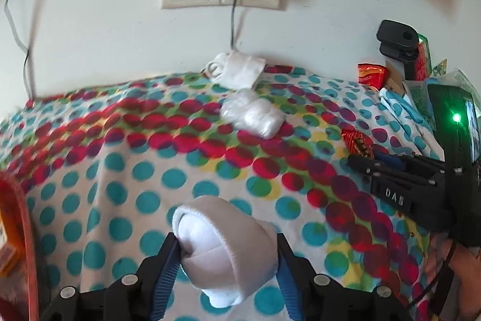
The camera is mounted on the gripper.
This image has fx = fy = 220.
70 millimetres wide hole, the rolled white sock pass or not
(A) No
(B) Yes
-> (B) Yes
Which is nearer to the camera, would you say: the rolled white sock or the candy?
(A) the rolled white sock
(B) the candy
-> (A) the rolled white sock
